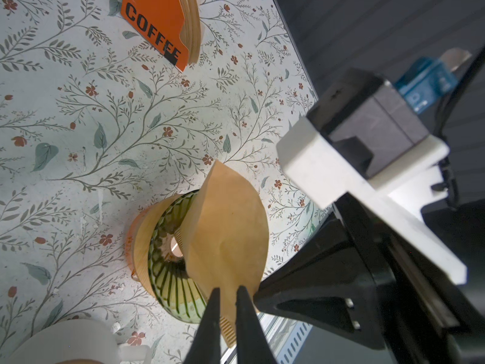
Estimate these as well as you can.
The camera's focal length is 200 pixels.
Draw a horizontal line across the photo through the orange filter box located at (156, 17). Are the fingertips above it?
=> no
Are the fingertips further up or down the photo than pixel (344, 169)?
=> down
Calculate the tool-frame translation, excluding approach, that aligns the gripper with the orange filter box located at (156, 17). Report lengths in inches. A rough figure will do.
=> left by 4, then up by 6
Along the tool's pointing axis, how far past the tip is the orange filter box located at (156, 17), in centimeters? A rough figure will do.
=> 29
